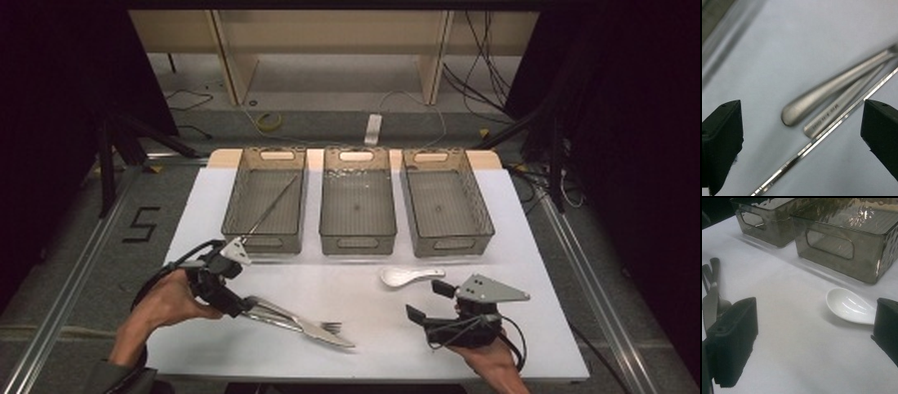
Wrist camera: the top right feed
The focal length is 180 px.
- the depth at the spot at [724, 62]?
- 16.3 cm
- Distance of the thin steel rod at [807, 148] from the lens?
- 15.7 cm
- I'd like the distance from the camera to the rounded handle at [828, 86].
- 16.3 cm
